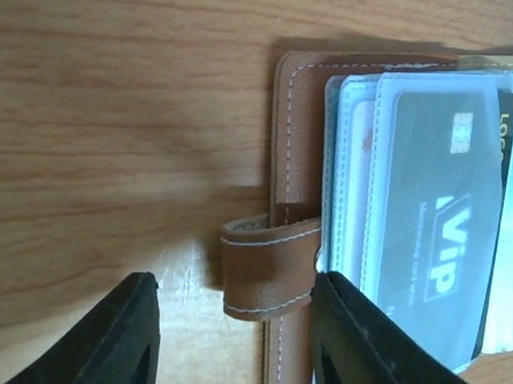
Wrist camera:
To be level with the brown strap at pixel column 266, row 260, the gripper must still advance 11 millimetres.
